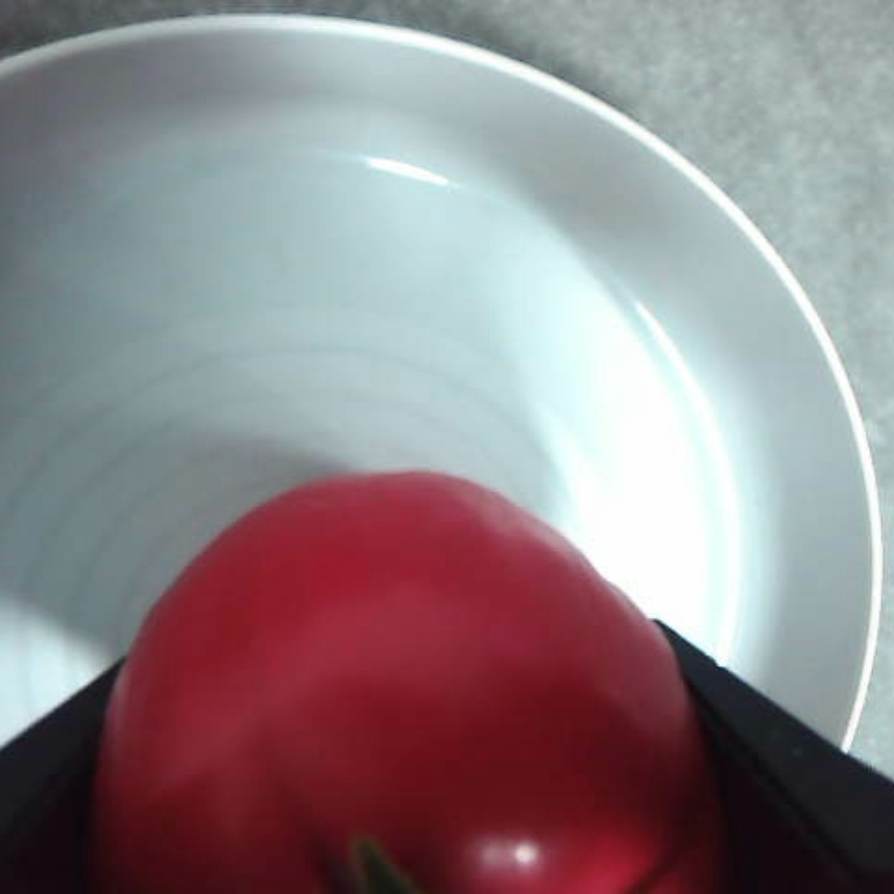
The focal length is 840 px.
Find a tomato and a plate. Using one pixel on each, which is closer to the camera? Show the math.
Tomato: at (390, 662), depth ~ 7.9 cm
Plate: at (149, 278), depth ~ 11.4 cm
Depths: 7.9 < 11.4
Answer: tomato
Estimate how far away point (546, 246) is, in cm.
12.1
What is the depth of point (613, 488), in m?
0.138
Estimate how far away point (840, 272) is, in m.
0.139
